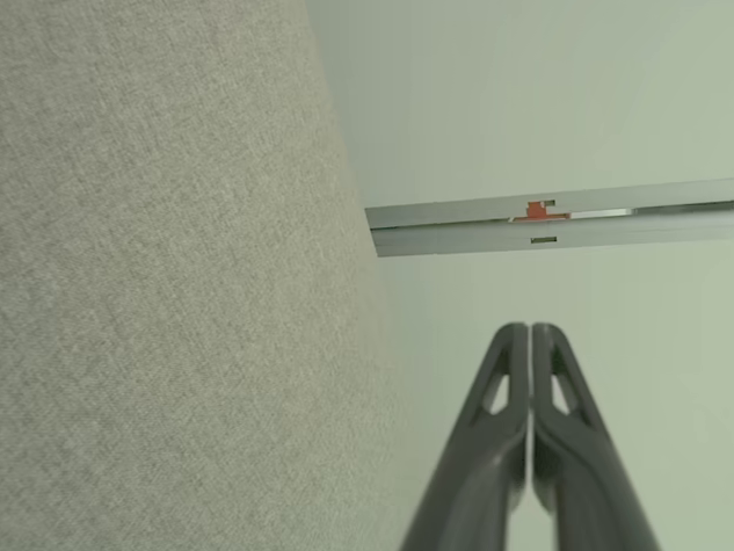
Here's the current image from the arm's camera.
Please report the distance between the lens and the surface at (371, 4). Answer in m. No need to be exact.
0.67 metres
Estimate the real-world distance between the surface at (422, 278) and the surface at (661, 436). Answer in m. No need to be exact.
0.47 metres
Camera distance of the surface at (422, 278)? Answer in m. No need to be exact.
0.82 metres
What is the true 3D distance from the surface at (437, 222) to the surface at (371, 4)? Answer in m. No need to be exact.
0.27 metres
As seen in the photo, which lies farther from the camera: the surface at (276, 415) or the surface at (303, 128)?
the surface at (303, 128)
Compute the depth of the surface at (629, 117) in camera coordinates. Answer in m. No need to be exact.
0.63 metres
The surface at (437, 222) closer than 2 metres to the lens?
yes
